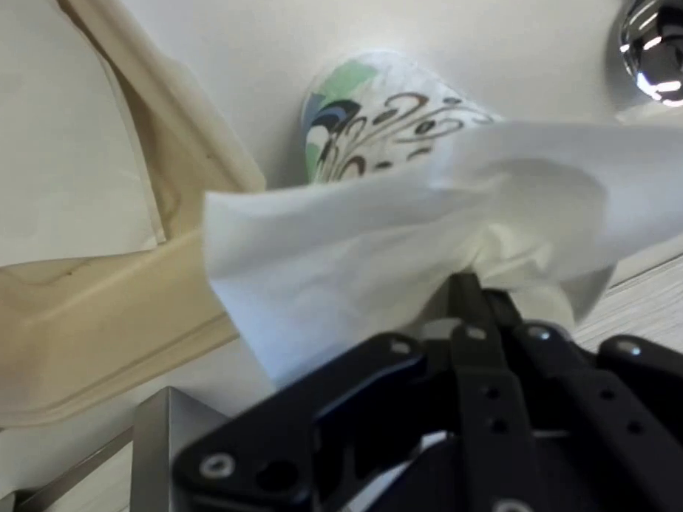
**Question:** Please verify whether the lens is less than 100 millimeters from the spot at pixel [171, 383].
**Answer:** no

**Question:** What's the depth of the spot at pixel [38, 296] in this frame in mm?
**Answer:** 247 millimeters

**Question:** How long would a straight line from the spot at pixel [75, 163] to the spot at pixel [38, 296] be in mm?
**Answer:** 73 millimeters

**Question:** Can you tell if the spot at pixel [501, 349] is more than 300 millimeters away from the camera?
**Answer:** no

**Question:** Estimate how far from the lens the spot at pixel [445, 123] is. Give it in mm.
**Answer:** 146 millimeters

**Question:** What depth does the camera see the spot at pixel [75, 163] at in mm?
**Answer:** 210 millimeters

